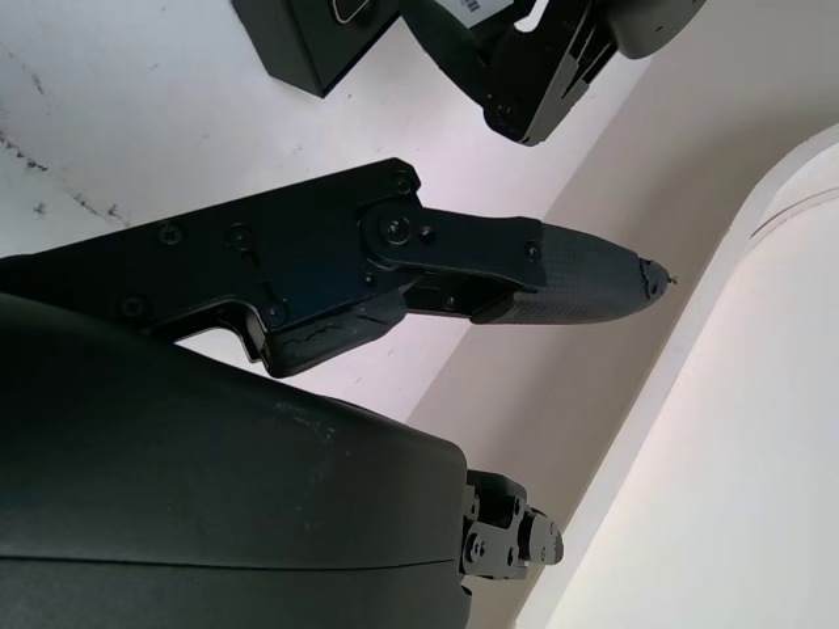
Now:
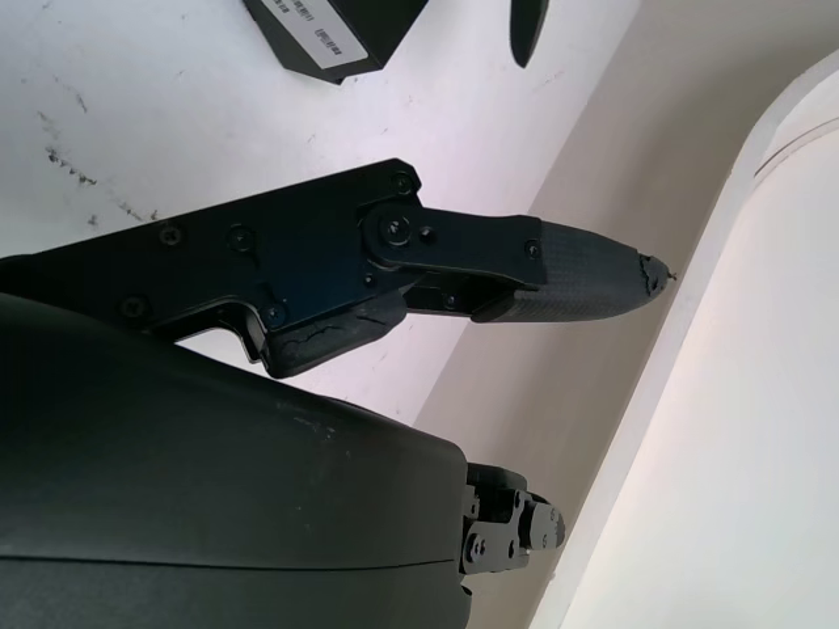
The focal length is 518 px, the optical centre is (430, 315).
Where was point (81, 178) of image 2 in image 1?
[30, 163]
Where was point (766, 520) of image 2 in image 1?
[737, 588]
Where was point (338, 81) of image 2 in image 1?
[323, 94]
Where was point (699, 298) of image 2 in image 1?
[687, 351]
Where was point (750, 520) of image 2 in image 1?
[721, 586]
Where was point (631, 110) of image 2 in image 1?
[636, 158]
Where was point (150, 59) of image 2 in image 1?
[121, 49]
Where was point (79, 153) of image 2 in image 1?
[30, 138]
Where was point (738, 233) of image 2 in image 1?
[732, 291]
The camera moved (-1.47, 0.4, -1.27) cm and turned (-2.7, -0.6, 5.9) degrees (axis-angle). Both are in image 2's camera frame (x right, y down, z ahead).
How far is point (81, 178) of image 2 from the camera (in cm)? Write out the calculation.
Match in image 1: (30, 163)
Lens distortion: small
With the camera's turn undone = (30, 163) rotated by (2.7, 0.6, -5.9) degrees = (19, 180)
Disparity in x = 19 - 81 = -62 px
Pixels from centre = 19 - 430 = -411 px
Depth = (focal length * move right - pixels from centre * move ahead) / disparity = (518 * (-1.47) - (-411) * (-1.27)) / (-62) = (-761.46 - 521.97) / (-62) = -1283.43 / (-62) = 20.7 cm
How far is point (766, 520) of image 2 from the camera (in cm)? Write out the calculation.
Match in image 1: (737, 588)
Lens distortion: small
With the camera's turn undone = (737, 588) rotated by (2.7, 0.6, -5.9) degrees = (762, 527)
Disparity in y = 527 - 520 = 7 px, too small to triangulate
Estimated depth ≈ 77.2 cm
